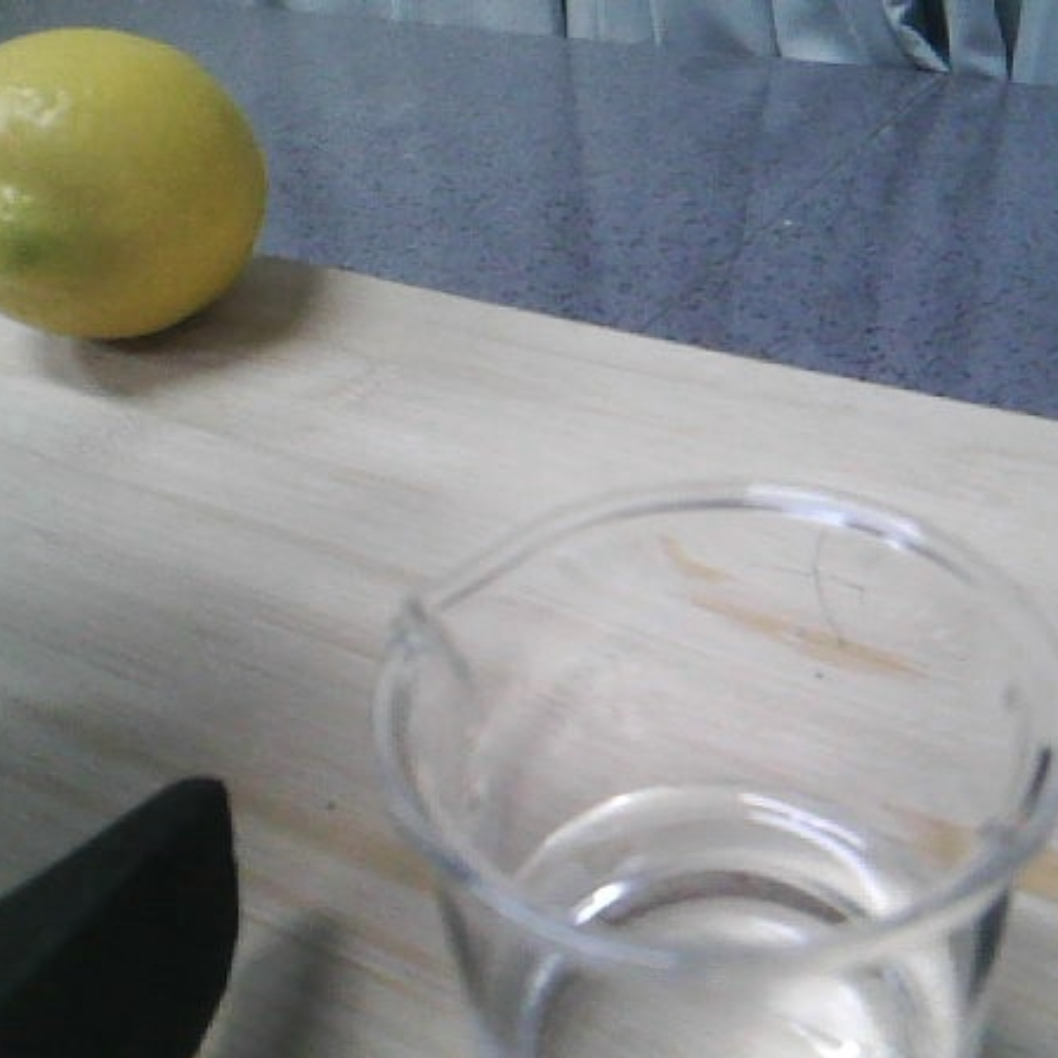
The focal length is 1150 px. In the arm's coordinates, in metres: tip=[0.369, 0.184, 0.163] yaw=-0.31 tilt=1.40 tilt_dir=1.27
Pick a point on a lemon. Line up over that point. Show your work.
Lemon: at (90, 178)
Going straight down, the gripper lands at: (694, 974)
Offset right in the picture ≈ -0.112 m
Offset up in the picture ≈ 0.155 m
Picture right, in the arm's axes = (cos(yaw), sin(yaw)) = (cos(-0.31), sin(-0.31)) = (0.952, -0.305)
Picture up, in the arm's axes = (-sin(yaw), cos(yaw)) = (0.305, 0.952)
Move = offset right × picture right + offset up × picture up = -0.112 × (0.952, -0.305) + 0.155 × (0.305, 0.952) = (-0.059, 0.182) m
Target = tip + move = (0.369, 0.184) + (-0.059, 0.182) = (0.310, 0.366) m
Distance to move = √((-0.059)² + 0.182²) = 0.191 m
Lined up already (within 0.02 m)? 0.191 ≥ 0.02, so no
